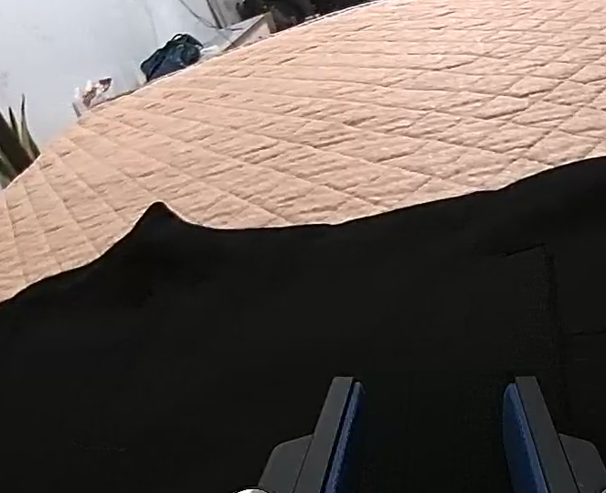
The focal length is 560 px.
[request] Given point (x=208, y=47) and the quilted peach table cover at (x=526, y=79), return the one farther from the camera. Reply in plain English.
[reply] Point (x=208, y=47), by depth.
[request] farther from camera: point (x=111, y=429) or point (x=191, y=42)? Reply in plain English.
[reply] Point (x=191, y=42) sits farther back.
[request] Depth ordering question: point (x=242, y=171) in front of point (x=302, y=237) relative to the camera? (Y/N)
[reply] N
